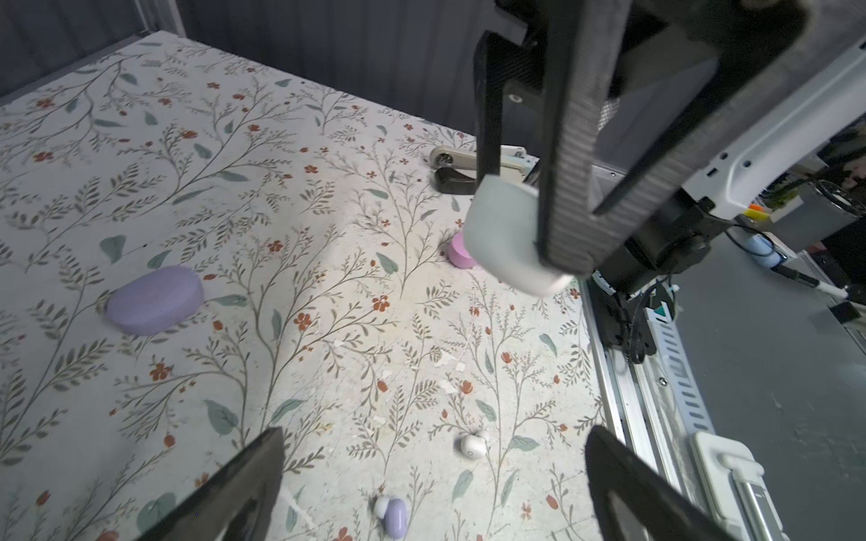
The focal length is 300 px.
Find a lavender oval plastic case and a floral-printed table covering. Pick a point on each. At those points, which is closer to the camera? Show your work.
Lavender oval plastic case: at (154, 300), depth ≈ 24.0 cm
Floral-printed table covering: at (281, 187), depth ≈ 37.3 cm
Comparison: 24.0 < 37.3
Closer: lavender oval plastic case
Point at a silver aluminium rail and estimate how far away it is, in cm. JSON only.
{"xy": [618, 388], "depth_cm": 33.9}
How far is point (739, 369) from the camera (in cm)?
39.8
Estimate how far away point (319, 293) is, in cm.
30.8
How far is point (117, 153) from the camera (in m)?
0.340
